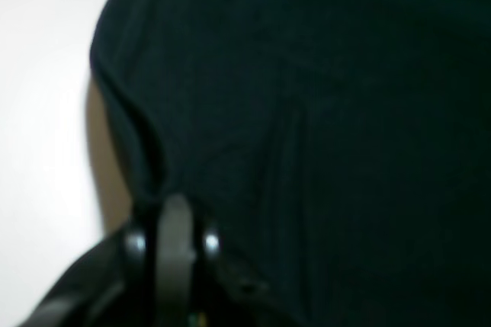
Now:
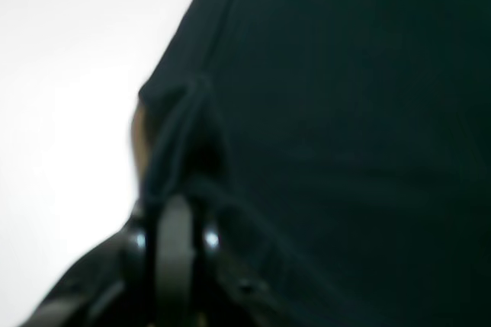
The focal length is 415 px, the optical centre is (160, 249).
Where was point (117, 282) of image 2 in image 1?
on the gripper
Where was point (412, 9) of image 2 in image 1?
out of view
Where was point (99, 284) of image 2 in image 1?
on the gripper
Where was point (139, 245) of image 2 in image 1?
on the gripper
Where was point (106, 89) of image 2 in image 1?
out of view
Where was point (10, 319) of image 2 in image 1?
out of view
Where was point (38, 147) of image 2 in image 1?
out of view
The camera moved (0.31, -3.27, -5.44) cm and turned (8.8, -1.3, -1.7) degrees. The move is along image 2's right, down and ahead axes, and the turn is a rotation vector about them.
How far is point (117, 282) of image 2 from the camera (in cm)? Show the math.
In image 1: it moves with the camera, so can't triangulate
Depth by eye ~ 9.1 cm
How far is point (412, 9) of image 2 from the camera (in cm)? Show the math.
In image 1: out of view, so can't triangulate
Depth by eye ~ 23.0 cm
